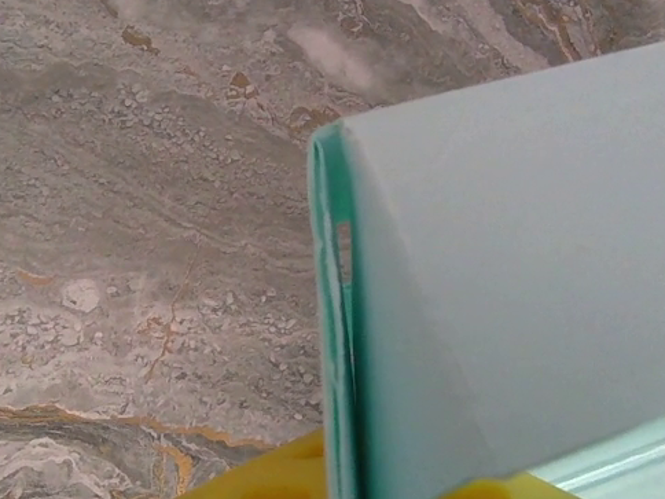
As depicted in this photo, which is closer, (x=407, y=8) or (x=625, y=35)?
(x=407, y=8)

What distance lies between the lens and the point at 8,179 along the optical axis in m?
0.166

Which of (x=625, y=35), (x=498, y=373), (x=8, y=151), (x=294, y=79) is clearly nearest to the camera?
(x=498, y=373)

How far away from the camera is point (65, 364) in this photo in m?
0.168

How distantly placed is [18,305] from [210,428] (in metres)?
0.070

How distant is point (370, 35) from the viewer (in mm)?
195

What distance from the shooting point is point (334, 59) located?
0.192 m

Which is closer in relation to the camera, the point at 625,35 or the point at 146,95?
the point at 146,95

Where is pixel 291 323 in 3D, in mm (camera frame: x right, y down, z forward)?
(-14, 25, 186)

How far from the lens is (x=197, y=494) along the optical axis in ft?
0.226

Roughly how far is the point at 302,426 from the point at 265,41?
13.2 centimetres

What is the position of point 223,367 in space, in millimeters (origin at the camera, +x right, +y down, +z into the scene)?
(-36, 39, 180)

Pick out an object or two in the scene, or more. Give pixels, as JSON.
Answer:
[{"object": "box", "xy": [576, 244]}]

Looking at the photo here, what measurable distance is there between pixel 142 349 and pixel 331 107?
103mm

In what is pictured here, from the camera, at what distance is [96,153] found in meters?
0.172

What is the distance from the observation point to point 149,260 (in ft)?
0.575

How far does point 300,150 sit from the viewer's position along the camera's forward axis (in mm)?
188

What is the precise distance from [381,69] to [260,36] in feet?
0.144
